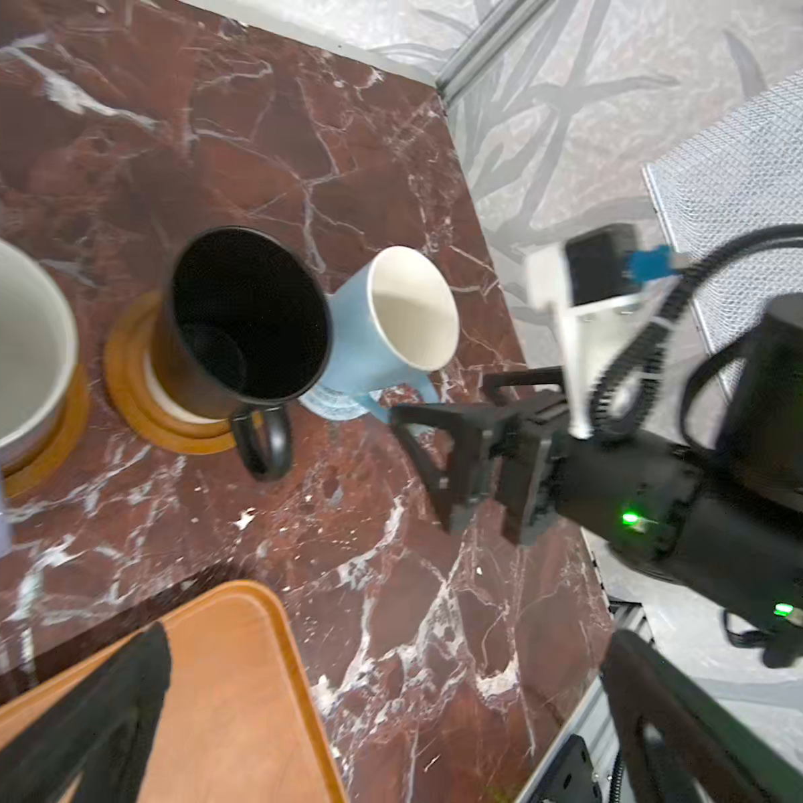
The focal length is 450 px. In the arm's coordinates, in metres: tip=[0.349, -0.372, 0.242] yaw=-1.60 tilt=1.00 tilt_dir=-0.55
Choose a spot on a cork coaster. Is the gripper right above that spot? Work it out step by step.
Cork coaster: pixel (170, 433)
Where the gripper would land: (139, 610)
Gap right in the picture ≈ 0.000 m
Gap up in the picture ≈ 0.097 m
Picture right, in the arm's axes = (cos(yaw), sin(yaw)) = (cos(-1.60), sin(-1.60)) = (-0.029, -1.000)
Picture up, in the arm's axes = (-sin(yaw), cos(yaw)) = (1.000, -0.029)
Move = gap right × picture right + gap up × picture up = 0.000 × (-0.029, -1.000) + 0.097 × (1.000, -0.029) = (0.097, -0.003) m
Goal = tip + move = (0.349, -0.372) + (0.097, -0.003) = (0.446, -0.375) m
Length of the move = √(0.097² + (-0.003)²) = 0.097 m
Lined up (within 0.02 m)? 0.097 ≥ 0.02, so no
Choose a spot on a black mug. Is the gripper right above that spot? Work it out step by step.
Black mug: pixel (241, 341)
Where the gripper would land: (139, 610)
Gap right in the picture ≈ 0.032 m
Gap up in the picture ≈ 0.160 m
Picture right, in the arm's axes = (cos(yaw), sin(yaw)) = (cos(-1.60), sin(-1.60)) = (-0.029, -1.000)
Picture up, in the arm's axes = (-sin(yaw), cos(yaw)) = (1.000, -0.029)
Move = gap right × picture right + gap up × picture up = 0.032 × (-0.029, -1.000) + 0.160 × (1.000, -0.029) = (0.159, -0.037) m
Goal = tip + move = (0.349, -0.372) + (0.159, -0.037) = (0.508, -0.409) m
Length of the move = √(0.159² + (-0.037)²) = 0.163 m
Lined up (within 0.02 m)? 0.163 ≥ 0.02, so no
